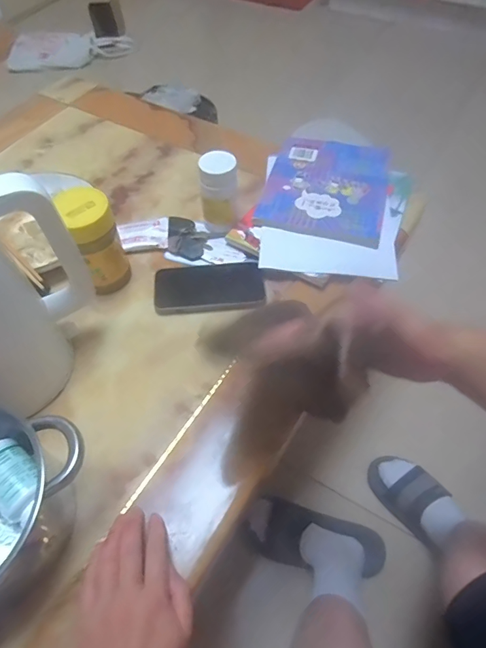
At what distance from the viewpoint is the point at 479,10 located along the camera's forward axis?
1.98m

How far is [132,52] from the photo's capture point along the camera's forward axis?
1933 mm

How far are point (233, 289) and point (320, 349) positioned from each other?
0.28 metres

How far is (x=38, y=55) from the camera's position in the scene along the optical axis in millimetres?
1876

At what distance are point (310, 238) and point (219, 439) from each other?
1.000ft

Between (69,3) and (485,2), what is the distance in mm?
1819

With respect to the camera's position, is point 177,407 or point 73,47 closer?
point 177,407

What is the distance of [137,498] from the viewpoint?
0.42 m

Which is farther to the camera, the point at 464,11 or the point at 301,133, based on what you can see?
the point at 464,11

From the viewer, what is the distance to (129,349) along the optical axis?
1.718 ft

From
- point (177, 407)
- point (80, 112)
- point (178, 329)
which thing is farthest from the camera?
point (80, 112)

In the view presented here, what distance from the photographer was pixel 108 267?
544 mm

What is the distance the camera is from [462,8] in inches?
77.74

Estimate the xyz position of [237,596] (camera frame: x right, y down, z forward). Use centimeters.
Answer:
(-1.3, 53.0, 81.1)

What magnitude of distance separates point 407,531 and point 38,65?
2.22 metres

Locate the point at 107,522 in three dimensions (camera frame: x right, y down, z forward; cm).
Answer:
(-13.6, 19.9, 41.5)

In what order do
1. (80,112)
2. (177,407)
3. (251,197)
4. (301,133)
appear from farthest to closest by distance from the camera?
(301,133)
(80,112)
(251,197)
(177,407)

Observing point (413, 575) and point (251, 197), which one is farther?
point (413, 575)

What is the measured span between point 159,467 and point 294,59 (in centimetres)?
211.7

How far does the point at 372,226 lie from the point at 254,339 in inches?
15.16

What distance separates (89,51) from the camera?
1.87 m

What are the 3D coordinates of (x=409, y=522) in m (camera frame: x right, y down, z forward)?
(0.335, 0.403, 0.864)

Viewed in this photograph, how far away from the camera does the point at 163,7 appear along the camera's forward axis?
7.265 feet
